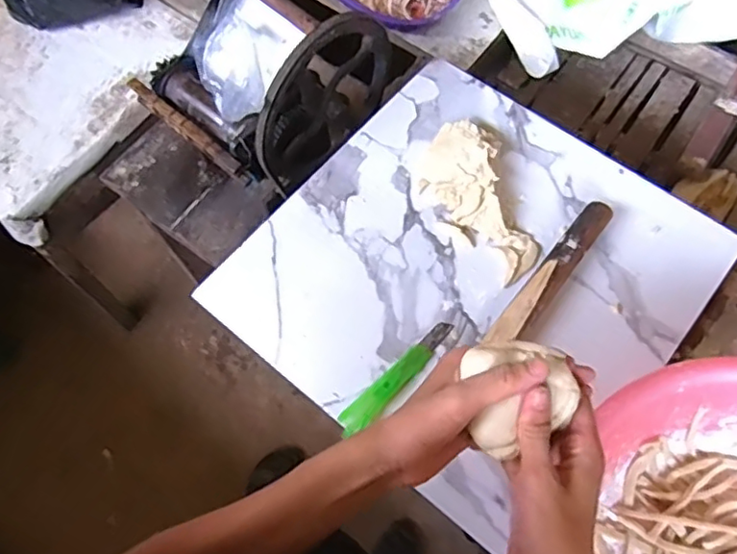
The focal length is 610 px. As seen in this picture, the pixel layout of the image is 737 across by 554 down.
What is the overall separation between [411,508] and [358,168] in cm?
88.0

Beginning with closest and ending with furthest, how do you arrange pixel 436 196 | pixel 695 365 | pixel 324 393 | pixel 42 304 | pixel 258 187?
1. pixel 695 365
2. pixel 324 393
3. pixel 436 196
4. pixel 258 187
5. pixel 42 304

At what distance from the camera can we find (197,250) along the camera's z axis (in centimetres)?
106.0

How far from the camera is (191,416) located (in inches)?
58.61

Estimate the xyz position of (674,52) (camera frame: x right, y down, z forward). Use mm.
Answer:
(607, -445, 1190)

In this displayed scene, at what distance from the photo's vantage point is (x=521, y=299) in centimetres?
70.4

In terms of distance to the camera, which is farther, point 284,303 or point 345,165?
point 345,165

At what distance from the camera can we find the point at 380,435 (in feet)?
1.380

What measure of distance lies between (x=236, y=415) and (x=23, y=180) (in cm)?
70.0

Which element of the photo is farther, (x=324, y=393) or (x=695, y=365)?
(x=324, y=393)

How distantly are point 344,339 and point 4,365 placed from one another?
4.424 feet

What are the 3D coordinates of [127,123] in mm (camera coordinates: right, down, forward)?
(-466, -297, 1200)

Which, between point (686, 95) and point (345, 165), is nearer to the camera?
point (345, 165)

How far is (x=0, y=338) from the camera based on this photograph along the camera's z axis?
1.666m

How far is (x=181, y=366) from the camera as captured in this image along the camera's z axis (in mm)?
1571

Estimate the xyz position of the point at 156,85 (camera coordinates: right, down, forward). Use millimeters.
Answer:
(-304, -276, 889)

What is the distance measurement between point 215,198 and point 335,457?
0.746 meters

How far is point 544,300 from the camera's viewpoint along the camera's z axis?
27.61 inches

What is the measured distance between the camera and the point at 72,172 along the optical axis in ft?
3.770

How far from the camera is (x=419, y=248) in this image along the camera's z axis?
2.525ft

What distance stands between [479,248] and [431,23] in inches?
23.63

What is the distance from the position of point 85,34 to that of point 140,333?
724 millimetres

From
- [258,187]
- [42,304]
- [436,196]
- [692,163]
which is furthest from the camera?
[42,304]
